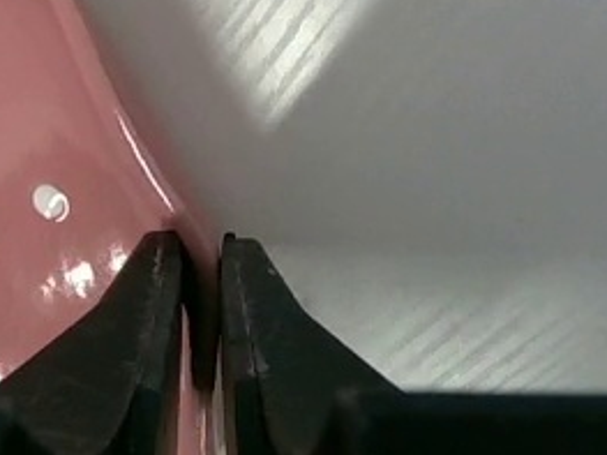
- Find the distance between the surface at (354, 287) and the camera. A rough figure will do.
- Approx. 15 cm
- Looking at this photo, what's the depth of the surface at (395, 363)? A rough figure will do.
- Approx. 16 cm
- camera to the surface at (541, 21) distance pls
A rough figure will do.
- Approx. 13 cm
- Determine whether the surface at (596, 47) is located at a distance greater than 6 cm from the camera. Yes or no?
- Yes
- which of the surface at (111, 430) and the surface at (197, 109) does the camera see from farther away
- The surface at (197, 109)
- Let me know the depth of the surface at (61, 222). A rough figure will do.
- Approx. 15 cm
